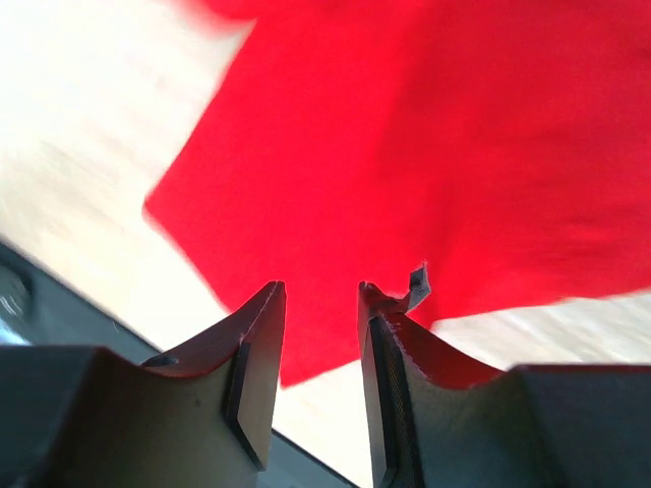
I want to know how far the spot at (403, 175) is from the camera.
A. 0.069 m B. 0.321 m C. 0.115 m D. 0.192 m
D

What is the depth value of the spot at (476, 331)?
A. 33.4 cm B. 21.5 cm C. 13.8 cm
B

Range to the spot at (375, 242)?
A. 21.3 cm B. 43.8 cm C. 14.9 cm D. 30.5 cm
A

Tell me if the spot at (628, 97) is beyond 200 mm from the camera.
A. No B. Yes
A

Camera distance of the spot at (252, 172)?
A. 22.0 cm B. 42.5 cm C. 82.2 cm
A

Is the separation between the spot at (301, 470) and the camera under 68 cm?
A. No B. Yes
B

